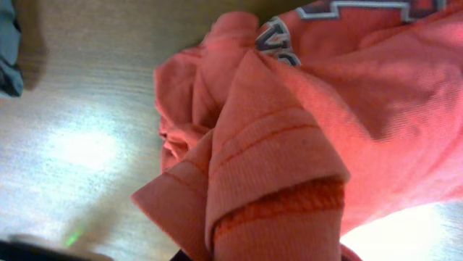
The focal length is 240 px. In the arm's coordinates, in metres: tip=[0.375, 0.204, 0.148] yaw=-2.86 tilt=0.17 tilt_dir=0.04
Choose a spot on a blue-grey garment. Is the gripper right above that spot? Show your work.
Blue-grey garment: at (11, 83)
Going straight down, the gripper lands at: (256, 106)
Offset right in the picture ≈ -0.275 m
Offset up in the picture ≈ 0.016 m
Picture right, in the arm's axes = (cos(yaw), sin(yaw)) = (cos(-2.86), sin(-2.86)) = (-0.961, -0.278)
Picture up, in the arm's axes = (-sin(yaw), cos(yaw)) = (0.278, -0.961)
Move = offset right × picture right + offset up × picture up = -0.275 × (-0.961, -0.278) + 0.016 × (0.278, -0.961) = (0.269, 0.061) m
New position = tip + move = (0.375, 0.204) + (0.269, 0.061) = (0.644, 0.265) m
Distance to move = √(0.269² + 0.061²) = 0.276 m
Lined up (within 0.02 m)? 0.276 ≥ 0.02, so no
